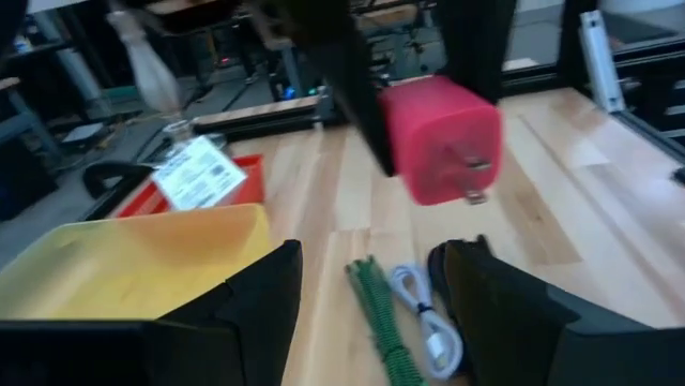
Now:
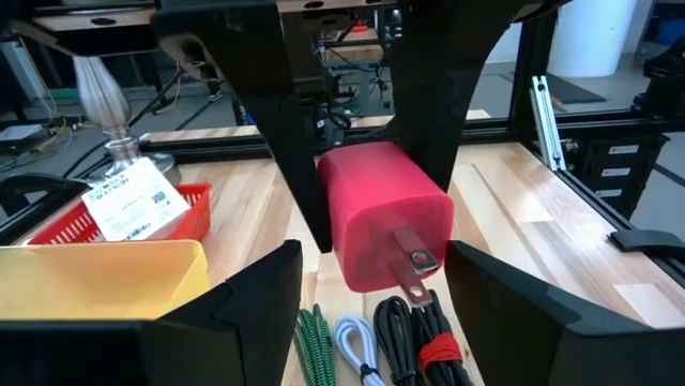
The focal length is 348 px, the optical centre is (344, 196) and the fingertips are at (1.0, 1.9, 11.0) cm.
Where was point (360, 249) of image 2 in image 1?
[421, 164]
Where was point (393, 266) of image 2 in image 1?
[452, 177]
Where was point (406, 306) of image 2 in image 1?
[460, 243]
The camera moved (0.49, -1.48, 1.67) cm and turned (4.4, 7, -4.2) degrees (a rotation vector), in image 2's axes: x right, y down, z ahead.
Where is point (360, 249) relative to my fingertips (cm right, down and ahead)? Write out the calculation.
Match in image 1: (421, 164)
Lens distortion: small
With the camera's turn undone = (421, 164) rotated by (-4.4, -7, 4.2) degrees = (378, 195)
Disparity in y = 195 - 249 = -54 px
Pixels from centre = 195 - 196 = -1 px
Depth = (focal length * move down - pixels from centre * move ahead) / disparity = (348 * (-1.48) - (-1) * 1.67) / (-54) = (-515.04 - (-1.67)) / (-54) = -513.37 / (-54) = 9.5 cm
Right of the camera = (x - centre x) * depth / focal length = (360 - 344) * 9.5 / 348 = 0.4 cm
Down from the camera = (y - centre y) * depth / focal length = (249 - 196) * 9.5 / 348 = 1.4 cm
Offset = (right, down, depth) - fingertips = (0.4, 1.4, 9.5) - (1.0, 1.9, 11.0) = (-0.6, -0.5, -1.5) cm
Is that point where the fingertips would close? yes
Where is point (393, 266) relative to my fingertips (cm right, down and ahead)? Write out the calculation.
Match in image 1: (452, 177)
Lens distortion: small
With the camera's turn undone = (452, 177) rotated by (-4.4, -7, 4.2) degrees = (407, 210)
Disparity in y = 210 - 266 = -56 px
Pixels from centre = 210 - 196 = 14 px
Depth = (focal length * move down - pixels from centre * move ahead) / disparity = (348 * (-1.48) - 14 * 1.67) / (-56) = (-515.04 - 23.38) / (-56) = -538.42 / (-56) = 9.6 cm
Right of the camera = (x - centre x) * depth / focal length = (393 - 344) * 9.6 / 348 = 1.4 cm
Down from the camera = (y - centre y) * depth / focal length = (266 - 196) * 9.6 / 348 = 1.9 cm
Offset = (right, down, depth) - fingertips = (1.4, 1.9, 9.6) - (1.0, 1.9, 11.0) = (0.4, 0.0, -1.4) cm
Is that point where the fingertips would close? yes
